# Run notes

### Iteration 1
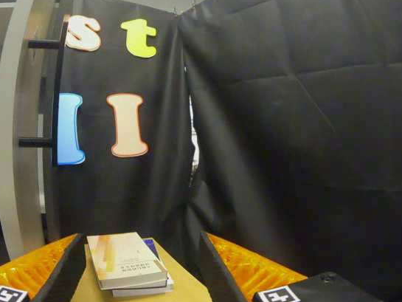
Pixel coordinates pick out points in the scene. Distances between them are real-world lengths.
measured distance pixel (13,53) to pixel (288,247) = 95.5 centimeters.
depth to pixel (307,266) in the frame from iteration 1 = 71.2 centimeters.

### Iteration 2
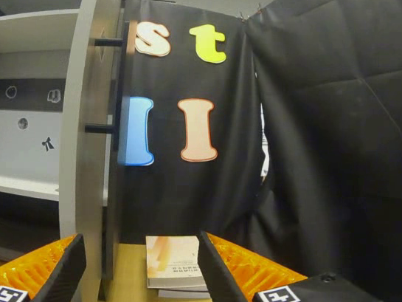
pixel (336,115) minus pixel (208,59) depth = -37.7 centimeters.
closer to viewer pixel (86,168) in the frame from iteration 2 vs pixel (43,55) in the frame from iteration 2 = Pixel (86,168) in the frame from iteration 2.
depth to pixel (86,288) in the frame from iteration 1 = 49.8 centimeters.
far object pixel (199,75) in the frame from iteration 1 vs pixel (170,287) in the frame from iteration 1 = Pixel (199,75) in the frame from iteration 1.
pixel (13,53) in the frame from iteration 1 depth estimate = 12.7 centimeters.
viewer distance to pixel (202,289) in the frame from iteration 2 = 54.3 centimeters.
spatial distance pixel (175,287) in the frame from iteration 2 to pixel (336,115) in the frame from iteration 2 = 78.7 centimeters.
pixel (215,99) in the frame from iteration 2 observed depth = 110.7 centimeters.
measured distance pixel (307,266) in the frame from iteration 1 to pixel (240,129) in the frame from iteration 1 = 67.2 centimeters.
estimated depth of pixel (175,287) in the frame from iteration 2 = 52.9 centimeters.
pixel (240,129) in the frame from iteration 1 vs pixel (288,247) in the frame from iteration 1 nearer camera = Pixel (288,247) in the frame from iteration 1.
